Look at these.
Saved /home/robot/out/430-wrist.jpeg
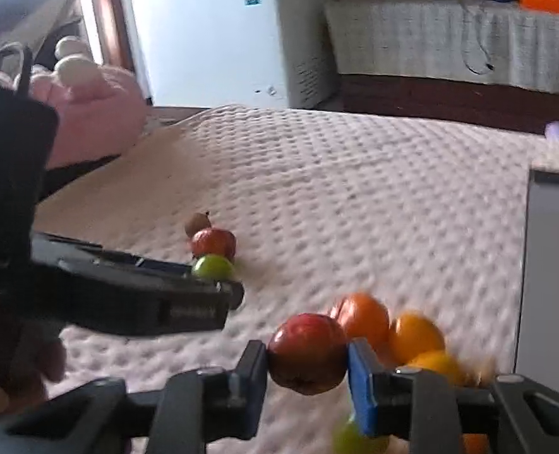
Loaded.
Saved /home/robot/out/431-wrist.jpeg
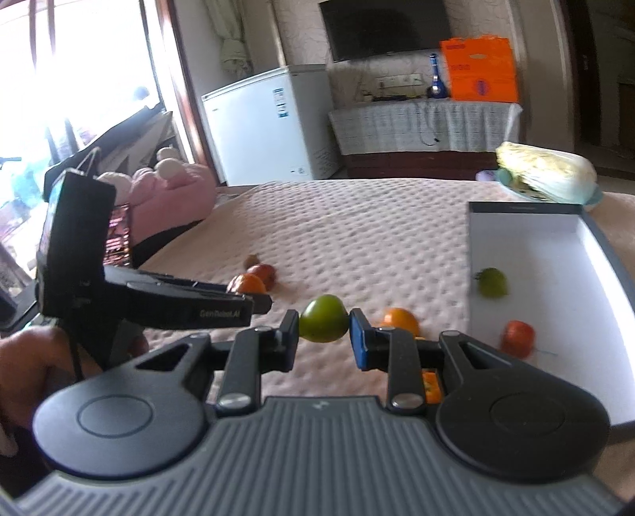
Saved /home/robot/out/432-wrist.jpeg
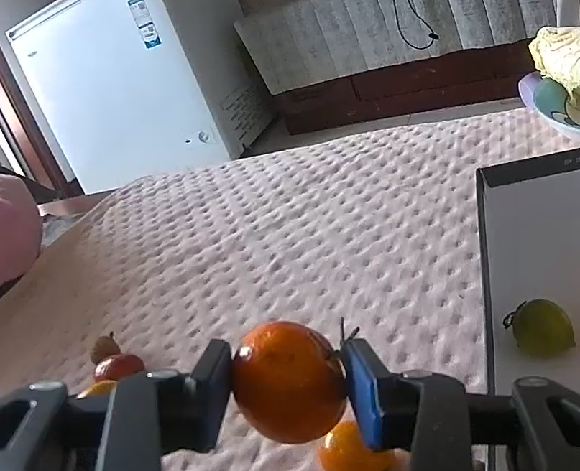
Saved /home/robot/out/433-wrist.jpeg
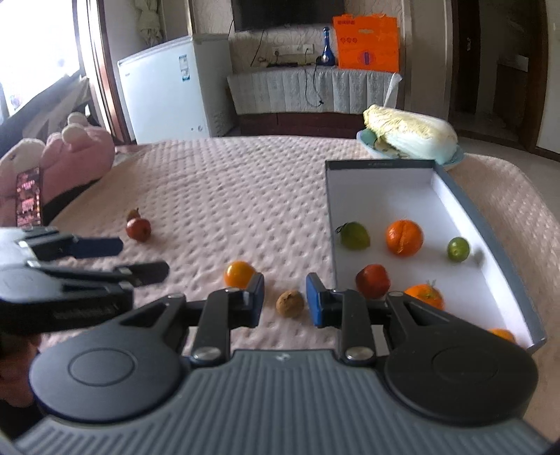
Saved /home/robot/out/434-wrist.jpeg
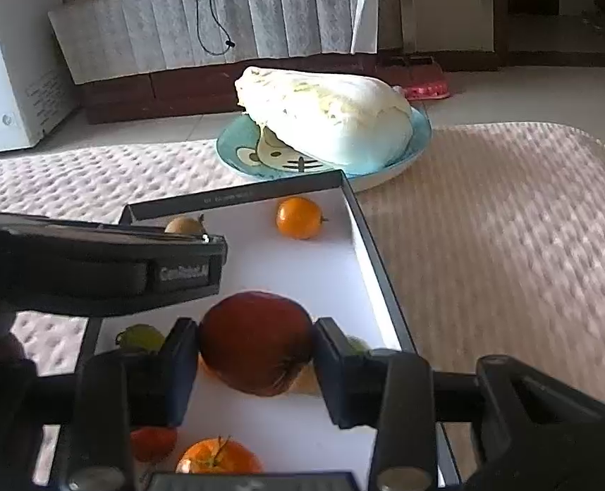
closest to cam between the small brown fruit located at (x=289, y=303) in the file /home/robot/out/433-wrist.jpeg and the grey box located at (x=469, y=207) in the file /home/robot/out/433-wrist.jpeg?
The small brown fruit
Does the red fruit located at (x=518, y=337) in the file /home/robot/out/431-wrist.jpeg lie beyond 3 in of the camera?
Yep
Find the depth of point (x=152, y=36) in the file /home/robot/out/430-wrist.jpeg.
~83.5 in
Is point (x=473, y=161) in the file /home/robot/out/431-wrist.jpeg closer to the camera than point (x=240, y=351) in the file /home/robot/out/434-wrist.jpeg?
Nope
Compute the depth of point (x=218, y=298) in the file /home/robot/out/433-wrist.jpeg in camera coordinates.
~3.5 in
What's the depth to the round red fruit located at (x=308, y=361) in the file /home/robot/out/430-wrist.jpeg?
~5.3 in
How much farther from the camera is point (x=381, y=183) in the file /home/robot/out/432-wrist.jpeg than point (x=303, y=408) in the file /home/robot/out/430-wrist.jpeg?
8.9 in
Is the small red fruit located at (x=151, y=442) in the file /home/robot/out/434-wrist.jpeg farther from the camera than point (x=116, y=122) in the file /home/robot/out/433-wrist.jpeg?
Nope
